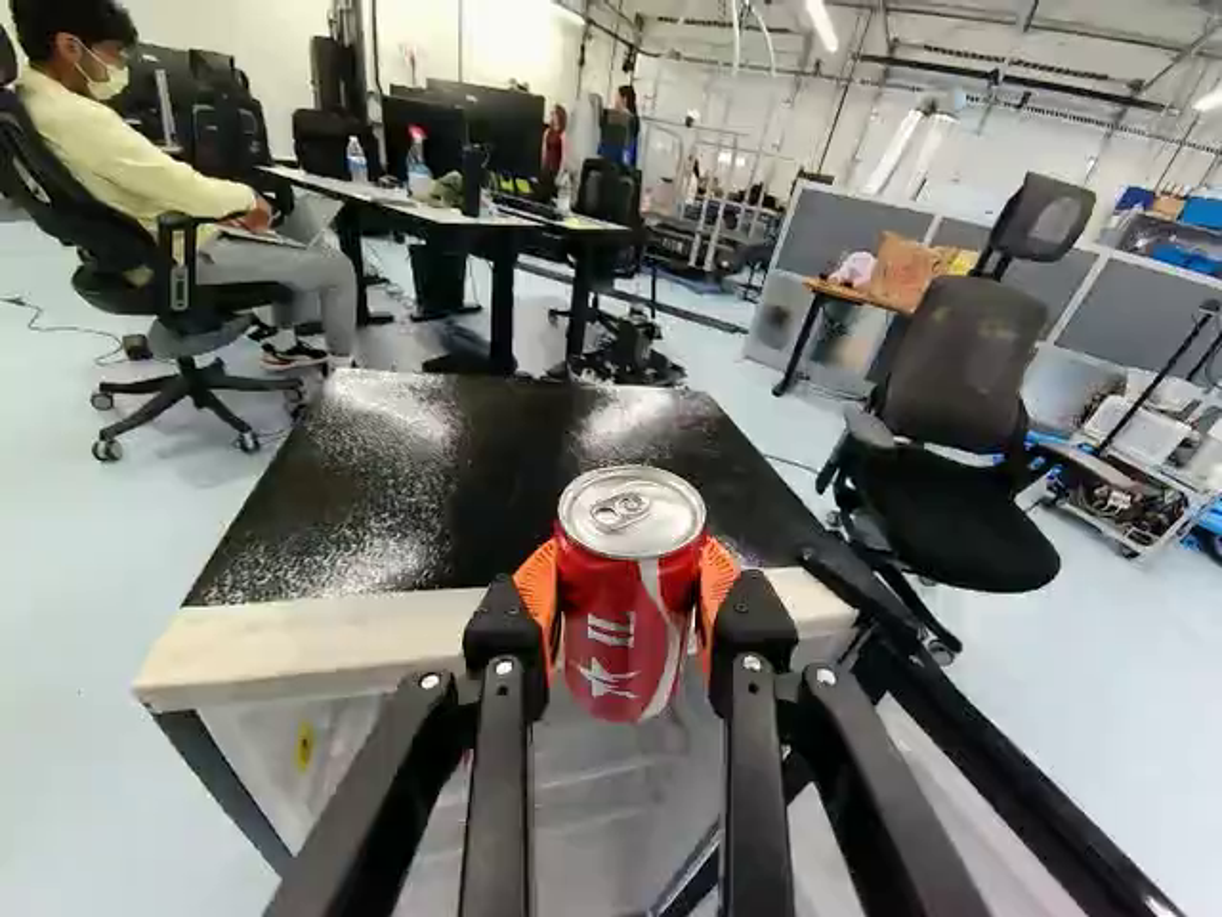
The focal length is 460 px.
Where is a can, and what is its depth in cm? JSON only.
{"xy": [631, 520], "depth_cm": 16.9}
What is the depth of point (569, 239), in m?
1.911
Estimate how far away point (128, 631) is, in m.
0.991
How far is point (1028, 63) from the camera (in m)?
5.239
